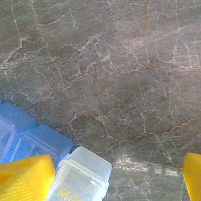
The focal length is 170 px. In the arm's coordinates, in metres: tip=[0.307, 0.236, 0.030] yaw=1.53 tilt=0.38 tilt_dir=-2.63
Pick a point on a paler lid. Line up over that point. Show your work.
Paler lid: at (82, 177)
Spot straight below the gripper: (122, 149)
Offset right in the picture: about -0.017 m
Offset up in the picture: about -0.007 m
Picture right, in the arm's axes = (cos(yaw), sin(yaw)) = (cos(1.53), sin(1.53)) = (0.041, 0.999)
Picture up, in the arm's axes = (-sin(yaw), cos(yaw)) = (-0.999, 0.041)
Move = offset right * picture right + offset up * picture up = -0.017 * (0.041, 0.999) + (-0.007) * (-0.999, 0.041) = (0.006, -0.017) m
New position = tip + move = (0.307, 0.236) + (0.006, -0.017) = (0.313, 0.219) m
Length of the move = sqrt(0.006^2 + (-0.017)^2) = 0.018 m
Lined up before moving (within 0.02 m)? 0.018 < 0.02, so yes
